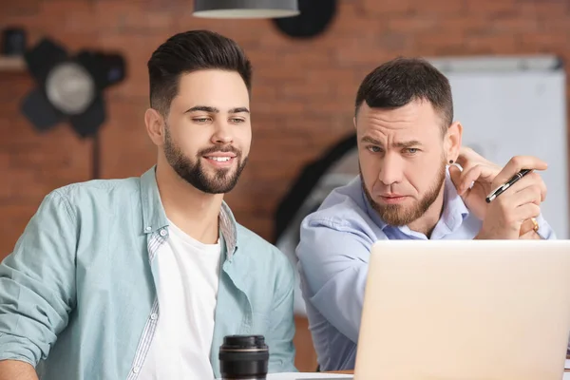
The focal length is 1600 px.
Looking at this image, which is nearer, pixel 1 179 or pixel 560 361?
pixel 560 361

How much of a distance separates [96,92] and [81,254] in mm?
5324

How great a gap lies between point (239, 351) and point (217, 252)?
4.94 feet

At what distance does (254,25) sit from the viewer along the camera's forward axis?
9093 mm

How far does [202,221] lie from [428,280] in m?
1.51

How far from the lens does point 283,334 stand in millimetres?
4066

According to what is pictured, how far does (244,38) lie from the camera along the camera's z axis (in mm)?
9080

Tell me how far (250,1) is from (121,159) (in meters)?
4.60

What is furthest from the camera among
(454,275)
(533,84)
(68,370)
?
(533,84)

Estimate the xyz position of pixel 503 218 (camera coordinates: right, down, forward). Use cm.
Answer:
(56, 7, 410)

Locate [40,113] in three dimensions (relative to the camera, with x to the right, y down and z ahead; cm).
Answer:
(-139, -44, 913)

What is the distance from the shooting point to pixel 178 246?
399 centimetres

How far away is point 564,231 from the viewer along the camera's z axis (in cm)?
806

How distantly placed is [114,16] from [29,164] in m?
0.99

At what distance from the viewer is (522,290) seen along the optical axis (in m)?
2.69

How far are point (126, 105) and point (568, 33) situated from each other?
2.53 m

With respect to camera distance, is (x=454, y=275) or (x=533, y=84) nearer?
(x=454, y=275)

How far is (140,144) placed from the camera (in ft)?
30.2

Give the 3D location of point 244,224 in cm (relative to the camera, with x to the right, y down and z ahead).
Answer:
(-23, 20, 912)

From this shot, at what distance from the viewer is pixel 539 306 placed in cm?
273

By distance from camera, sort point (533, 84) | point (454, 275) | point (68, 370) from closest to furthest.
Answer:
1. point (454, 275)
2. point (68, 370)
3. point (533, 84)

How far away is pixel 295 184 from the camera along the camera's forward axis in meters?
8.85

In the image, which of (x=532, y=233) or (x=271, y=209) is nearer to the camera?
(x=532, y=233)
